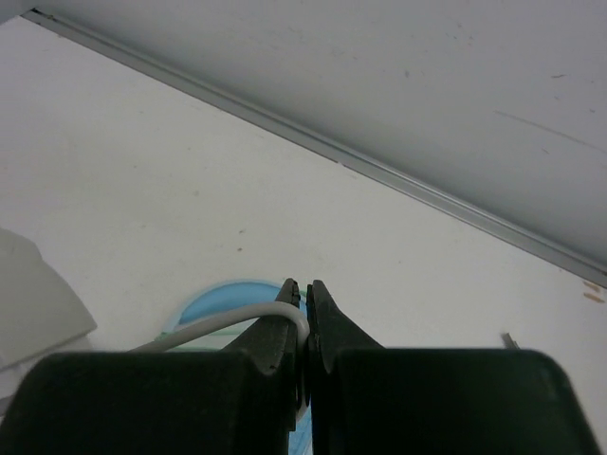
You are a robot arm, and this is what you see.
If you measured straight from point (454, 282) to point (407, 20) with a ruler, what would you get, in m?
They're about 0.35 metres apart.

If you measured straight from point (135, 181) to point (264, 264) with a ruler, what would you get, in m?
They're about 0.22 metres apart.

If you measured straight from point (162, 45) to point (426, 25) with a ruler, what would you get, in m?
They're about 0.46 metres apart.

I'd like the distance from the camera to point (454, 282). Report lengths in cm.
Approximately 52 centimetres.

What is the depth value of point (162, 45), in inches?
Point (162, 45) sits about 26 inches away.

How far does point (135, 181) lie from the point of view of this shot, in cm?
Looks like 52 centimetres.

